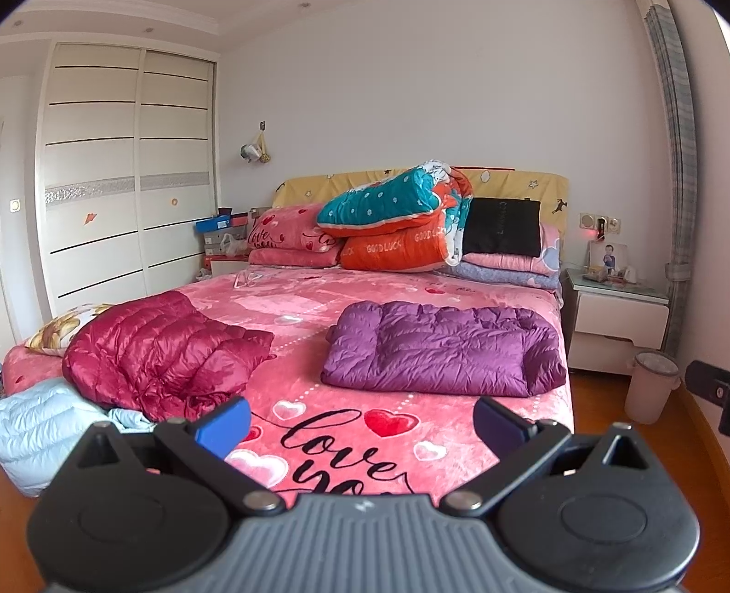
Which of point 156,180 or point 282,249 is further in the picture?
point 156,180

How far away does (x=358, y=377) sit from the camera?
610 millimetres

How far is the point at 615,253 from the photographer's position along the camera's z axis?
1473mm

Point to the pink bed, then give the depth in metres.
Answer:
[292, 314], 1.035 metres

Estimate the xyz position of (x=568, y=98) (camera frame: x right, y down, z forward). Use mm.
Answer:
(1085, -1095, 1405)

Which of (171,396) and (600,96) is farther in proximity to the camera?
(600,96)

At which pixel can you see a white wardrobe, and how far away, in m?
(112, 180), 1.782 m

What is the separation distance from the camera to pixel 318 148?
2133 millimetres

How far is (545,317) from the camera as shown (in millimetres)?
1014

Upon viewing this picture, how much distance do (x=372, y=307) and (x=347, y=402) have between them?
28.3cm

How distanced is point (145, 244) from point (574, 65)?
9.600ft

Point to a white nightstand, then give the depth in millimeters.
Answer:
(618, 319), 1244 millimeters

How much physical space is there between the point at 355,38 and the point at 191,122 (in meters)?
1.415

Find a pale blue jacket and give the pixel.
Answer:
(31,427)

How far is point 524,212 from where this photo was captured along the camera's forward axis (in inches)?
56.26

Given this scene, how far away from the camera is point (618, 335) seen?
1256mm

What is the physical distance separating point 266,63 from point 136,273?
5.961 feet

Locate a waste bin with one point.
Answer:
(650, 386)

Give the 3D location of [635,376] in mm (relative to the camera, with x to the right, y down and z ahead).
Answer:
(1089, 295, 1054)

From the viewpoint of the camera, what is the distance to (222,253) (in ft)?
7.759

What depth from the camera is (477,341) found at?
2.146 feet

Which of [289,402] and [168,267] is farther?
[168,267]
